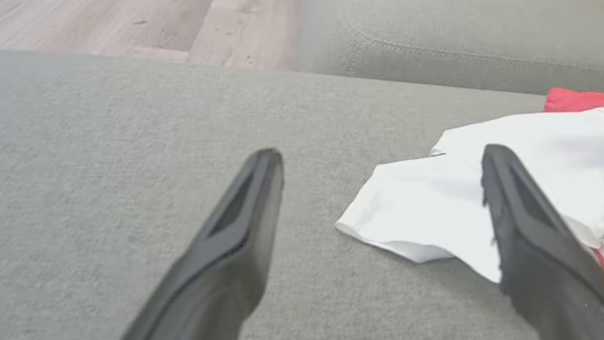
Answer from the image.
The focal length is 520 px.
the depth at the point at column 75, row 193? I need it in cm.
28.7cm
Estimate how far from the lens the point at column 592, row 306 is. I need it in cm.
6.5cm
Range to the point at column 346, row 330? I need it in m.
0.229m
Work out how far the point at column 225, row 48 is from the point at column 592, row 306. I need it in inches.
51.6in
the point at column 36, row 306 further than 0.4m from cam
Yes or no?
No
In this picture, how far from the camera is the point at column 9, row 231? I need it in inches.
10.4in
